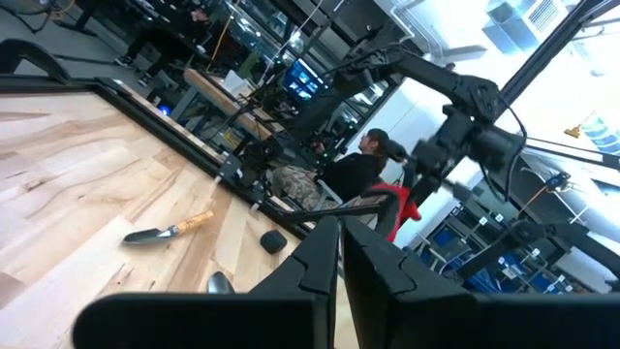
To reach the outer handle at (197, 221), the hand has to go left.
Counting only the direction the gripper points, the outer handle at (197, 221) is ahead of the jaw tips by 333 millimetres.
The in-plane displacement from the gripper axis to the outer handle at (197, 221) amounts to 188 millimetres left and 173 millimetres down.
